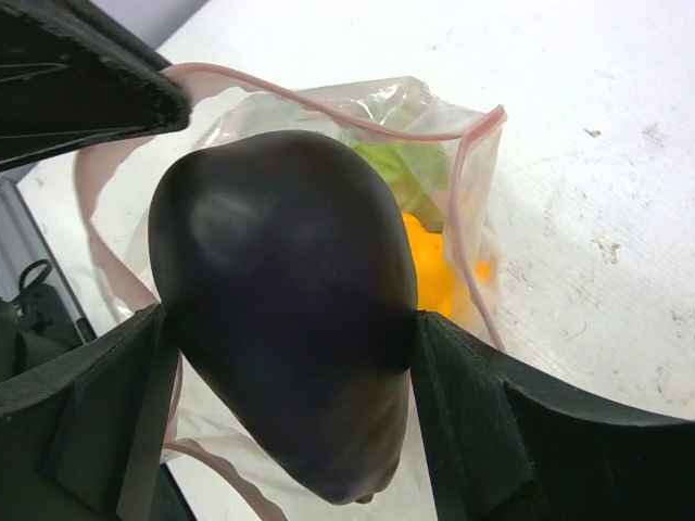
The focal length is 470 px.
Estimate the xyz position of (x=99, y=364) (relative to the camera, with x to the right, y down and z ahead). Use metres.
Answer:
(-0.049, 0.021, 0.090)

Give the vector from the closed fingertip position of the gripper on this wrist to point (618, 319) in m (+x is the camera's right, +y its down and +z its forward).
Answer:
(0.193, 0.021, 0.174)

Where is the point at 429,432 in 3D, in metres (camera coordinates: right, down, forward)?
(0.022, 0.046, 0.128)

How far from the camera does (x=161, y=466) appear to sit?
36.6 cm

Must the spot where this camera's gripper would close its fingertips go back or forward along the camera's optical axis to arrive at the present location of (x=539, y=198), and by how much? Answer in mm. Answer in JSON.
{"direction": "forward", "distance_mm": 216}

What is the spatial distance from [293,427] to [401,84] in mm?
369

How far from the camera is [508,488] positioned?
8.1cm

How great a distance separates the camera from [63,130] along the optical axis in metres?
0.13

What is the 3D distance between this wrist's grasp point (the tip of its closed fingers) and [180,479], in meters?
0.28

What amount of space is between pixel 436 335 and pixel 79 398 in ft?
0.28

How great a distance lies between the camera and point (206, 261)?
0.11 m

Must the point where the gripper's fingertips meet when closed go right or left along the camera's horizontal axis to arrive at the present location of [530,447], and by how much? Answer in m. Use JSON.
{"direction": "right", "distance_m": 0.045}

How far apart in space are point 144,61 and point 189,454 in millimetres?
312

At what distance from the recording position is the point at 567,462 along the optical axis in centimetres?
6.4

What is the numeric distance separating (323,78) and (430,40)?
0.347 feet

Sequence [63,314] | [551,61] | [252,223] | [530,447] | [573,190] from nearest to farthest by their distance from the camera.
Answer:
1. [530,447]
2. [252,223]
3. [573,190]
4. [551,61]
5. [63,314]

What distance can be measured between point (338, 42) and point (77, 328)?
38.4 cm

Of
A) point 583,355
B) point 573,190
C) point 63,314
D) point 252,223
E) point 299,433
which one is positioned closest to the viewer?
point 252,223

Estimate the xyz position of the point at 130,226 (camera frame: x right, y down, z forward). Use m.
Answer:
(-0.222, -0.035, 0.465)

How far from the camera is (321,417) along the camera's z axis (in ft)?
0.42

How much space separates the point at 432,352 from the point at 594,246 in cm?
26.4

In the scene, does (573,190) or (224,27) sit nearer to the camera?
(573,190)

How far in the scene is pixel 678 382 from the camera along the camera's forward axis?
30.1cm

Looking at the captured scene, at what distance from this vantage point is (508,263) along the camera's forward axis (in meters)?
0.35

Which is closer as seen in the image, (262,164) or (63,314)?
(262,164)

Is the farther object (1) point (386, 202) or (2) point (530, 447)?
(1) point (386, 202)

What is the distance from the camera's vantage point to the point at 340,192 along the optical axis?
119 millimetres
